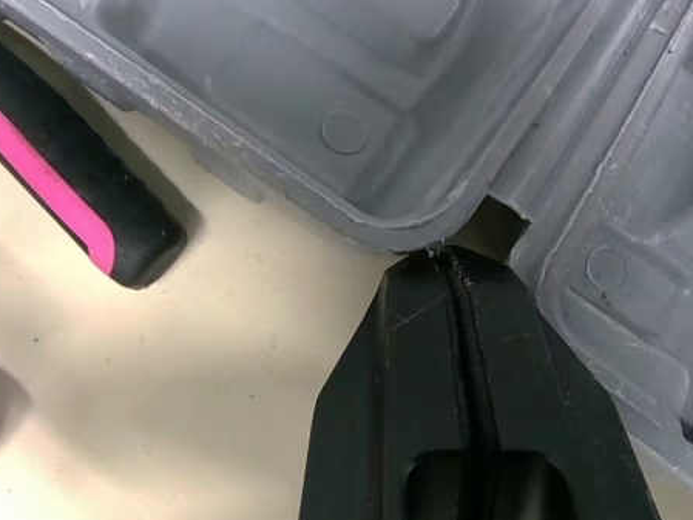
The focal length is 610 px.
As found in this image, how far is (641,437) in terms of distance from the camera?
8.6cm

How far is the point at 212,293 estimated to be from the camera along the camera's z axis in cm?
10.0

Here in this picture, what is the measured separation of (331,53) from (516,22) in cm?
3.6

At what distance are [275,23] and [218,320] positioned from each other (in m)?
0.053

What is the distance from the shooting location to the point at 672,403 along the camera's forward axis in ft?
0.300

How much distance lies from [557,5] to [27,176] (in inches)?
3.78

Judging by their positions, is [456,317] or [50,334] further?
[50,334]

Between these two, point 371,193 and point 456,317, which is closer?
point 456,317

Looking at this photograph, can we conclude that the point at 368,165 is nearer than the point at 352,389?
No

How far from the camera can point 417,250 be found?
0.090 meters

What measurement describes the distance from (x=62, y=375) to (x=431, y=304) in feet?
0.192

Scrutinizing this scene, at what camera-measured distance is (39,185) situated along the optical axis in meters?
0.089

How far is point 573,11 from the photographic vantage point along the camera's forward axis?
102 mm

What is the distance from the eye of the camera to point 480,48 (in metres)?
0.109

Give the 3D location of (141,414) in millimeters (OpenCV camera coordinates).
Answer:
(-31, 24, 96)

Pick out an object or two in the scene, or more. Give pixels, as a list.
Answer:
- hinge notch [496, 227]

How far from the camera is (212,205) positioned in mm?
100

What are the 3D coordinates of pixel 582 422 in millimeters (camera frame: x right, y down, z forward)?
(23, 16, 59)
